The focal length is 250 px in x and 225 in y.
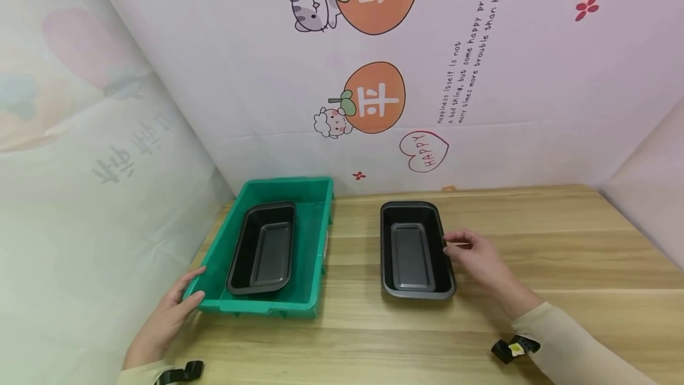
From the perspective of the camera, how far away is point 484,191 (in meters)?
0.672

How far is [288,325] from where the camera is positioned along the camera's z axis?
483 millimetres

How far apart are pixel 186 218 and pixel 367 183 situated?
0.468 meters

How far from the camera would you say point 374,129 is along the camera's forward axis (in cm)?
57.1

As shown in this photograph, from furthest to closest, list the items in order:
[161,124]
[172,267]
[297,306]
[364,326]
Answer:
[172,267] → [161,124] → [364,326] → [297,306]

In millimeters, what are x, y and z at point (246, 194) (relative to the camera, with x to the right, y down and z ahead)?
(-233, 7, 665)

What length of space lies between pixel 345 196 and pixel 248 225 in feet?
0.910

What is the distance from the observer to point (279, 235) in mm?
641

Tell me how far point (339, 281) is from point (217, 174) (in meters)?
0.472

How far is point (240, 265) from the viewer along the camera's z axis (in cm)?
57.8

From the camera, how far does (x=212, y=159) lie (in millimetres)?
680

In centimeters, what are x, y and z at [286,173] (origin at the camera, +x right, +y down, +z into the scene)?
(-13.2, -5.5, 69.0)

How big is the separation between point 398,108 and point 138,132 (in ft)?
1.653

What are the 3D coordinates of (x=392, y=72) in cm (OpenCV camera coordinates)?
(10.6, -24.9, 47.5)

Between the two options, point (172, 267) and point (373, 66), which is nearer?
point (373, 66)

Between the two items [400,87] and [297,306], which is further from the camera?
[400,87]

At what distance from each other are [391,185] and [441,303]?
0.338 m

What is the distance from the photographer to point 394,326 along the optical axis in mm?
453

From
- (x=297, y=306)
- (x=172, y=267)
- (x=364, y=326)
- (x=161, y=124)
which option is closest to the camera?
(x=297, y=306)

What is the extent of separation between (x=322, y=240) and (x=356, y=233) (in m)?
0.143

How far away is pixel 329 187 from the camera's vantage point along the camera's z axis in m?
0.633

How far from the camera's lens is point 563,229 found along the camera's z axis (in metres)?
0.575

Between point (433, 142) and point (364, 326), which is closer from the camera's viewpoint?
point (364, 326)
